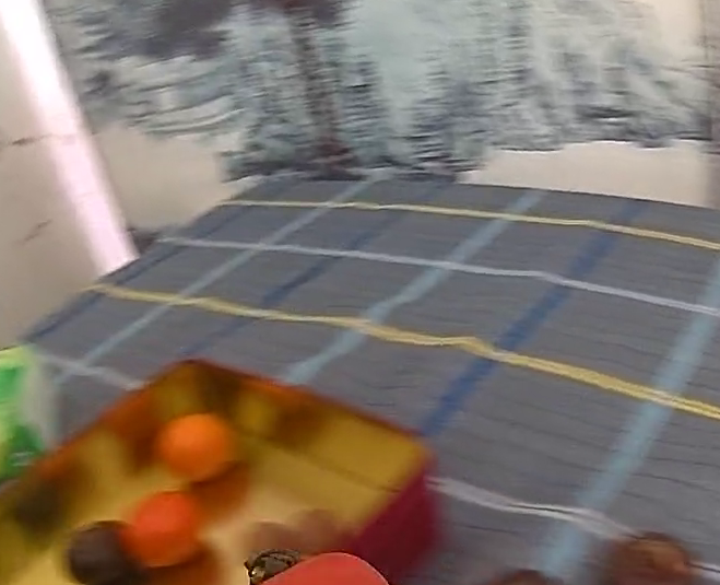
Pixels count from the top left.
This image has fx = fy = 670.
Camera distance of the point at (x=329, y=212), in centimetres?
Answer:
~70.7 cm
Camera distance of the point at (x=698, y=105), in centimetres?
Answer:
~64.6 cm
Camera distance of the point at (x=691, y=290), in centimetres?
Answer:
~44.3 cm
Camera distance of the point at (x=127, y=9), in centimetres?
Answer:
~93.0 cm
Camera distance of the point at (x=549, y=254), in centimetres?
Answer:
~52.5 cm
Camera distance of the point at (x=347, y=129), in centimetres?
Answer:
~88.3 cm
